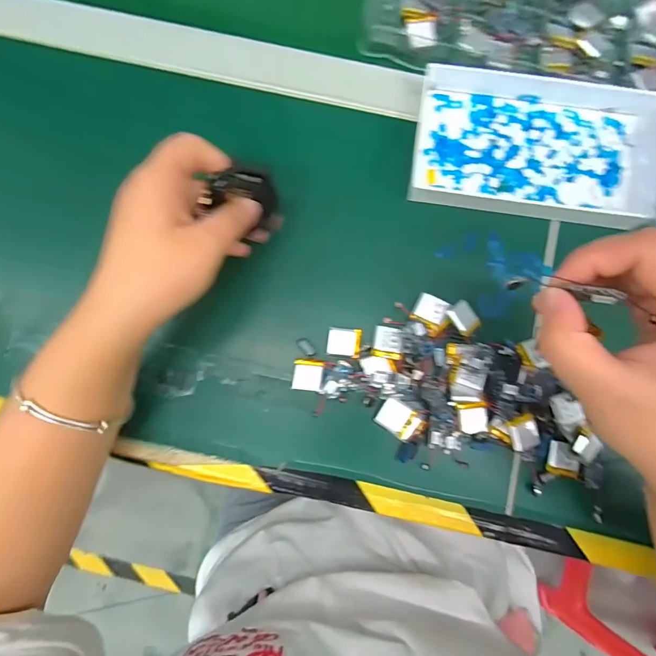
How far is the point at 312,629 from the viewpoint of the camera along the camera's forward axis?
253 mm

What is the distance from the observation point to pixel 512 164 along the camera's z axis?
1.018ft

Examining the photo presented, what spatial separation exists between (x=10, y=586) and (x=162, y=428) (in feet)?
0.373

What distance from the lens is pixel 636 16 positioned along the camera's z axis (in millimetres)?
328

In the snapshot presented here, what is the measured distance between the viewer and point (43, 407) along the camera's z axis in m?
0.227

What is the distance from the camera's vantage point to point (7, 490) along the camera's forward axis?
22.4cm

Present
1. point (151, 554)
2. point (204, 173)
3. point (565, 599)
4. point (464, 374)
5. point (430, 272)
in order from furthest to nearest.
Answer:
point (151, 554), point (565, 599), point (430, 272), point (464, 374), point (204, 173)

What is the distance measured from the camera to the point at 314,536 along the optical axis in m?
0.359

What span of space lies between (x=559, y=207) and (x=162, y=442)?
34.5cm

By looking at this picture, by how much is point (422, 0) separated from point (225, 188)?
0.798ft

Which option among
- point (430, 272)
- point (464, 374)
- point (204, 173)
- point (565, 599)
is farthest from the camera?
point (565, 599)

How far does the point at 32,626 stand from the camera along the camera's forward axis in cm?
22.7

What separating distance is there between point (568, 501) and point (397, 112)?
322 millimetres

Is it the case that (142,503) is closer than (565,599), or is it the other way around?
(565,599)

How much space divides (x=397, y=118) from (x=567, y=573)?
0.957 metres

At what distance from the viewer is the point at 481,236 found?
30.7cm

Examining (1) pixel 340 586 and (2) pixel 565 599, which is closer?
(1) pixel 340 586

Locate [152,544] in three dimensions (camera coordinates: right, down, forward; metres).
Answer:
(-0.430, 0.535, 1.025)

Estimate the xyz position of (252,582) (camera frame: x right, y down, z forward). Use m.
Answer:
(-0.066, 0.227, 0.365)

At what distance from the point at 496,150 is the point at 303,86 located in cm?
16.5

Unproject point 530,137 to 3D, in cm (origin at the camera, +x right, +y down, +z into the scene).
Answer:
(16.1, -15.0, 31.3)

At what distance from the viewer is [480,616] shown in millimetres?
287

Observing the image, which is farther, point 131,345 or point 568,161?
point 568,161
